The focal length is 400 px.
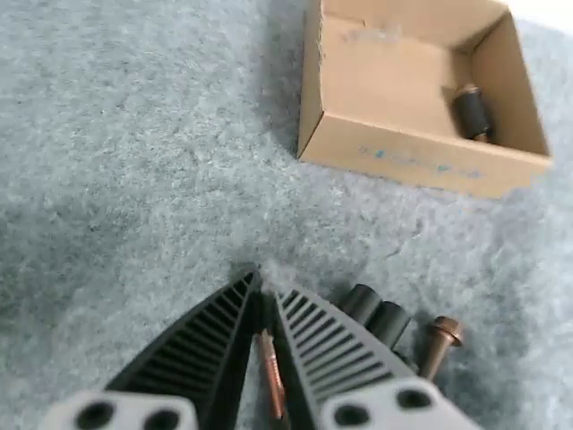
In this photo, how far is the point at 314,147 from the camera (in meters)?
0.245

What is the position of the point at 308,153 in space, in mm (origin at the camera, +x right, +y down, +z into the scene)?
(14, -38, 252)

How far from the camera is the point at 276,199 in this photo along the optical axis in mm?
246

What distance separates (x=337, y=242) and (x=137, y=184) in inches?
4.74

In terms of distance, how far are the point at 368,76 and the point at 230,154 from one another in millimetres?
131

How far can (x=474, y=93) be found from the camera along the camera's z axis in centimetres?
30.3

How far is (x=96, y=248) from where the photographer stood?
0.209 metres

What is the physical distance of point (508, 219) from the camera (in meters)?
0.280

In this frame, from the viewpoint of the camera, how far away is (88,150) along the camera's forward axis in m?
0.231

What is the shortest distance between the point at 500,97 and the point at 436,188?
3.71 inches

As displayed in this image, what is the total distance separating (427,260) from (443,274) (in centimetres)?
1.3

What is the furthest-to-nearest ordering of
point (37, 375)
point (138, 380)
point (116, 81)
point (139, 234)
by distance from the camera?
point (116, 81) → point (139, 234) → point (37, 375) → point (138, 380)

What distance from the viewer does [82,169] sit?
0.225m

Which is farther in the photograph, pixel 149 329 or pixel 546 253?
pixel 546 253

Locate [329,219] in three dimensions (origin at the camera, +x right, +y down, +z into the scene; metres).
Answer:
(0.026, 0.002, 0.248)

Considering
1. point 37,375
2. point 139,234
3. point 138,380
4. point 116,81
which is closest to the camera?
point 138,380

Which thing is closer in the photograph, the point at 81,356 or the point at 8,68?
the point at 81,356

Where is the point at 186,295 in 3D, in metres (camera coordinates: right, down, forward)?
(-0.052, 0.041, 0.210)

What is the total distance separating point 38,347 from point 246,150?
0.152 meters

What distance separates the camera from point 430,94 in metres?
0.316

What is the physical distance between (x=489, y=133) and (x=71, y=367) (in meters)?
0.303

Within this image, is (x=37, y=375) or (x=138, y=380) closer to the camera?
(x=138, y=380)

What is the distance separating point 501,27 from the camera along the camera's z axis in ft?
1.039
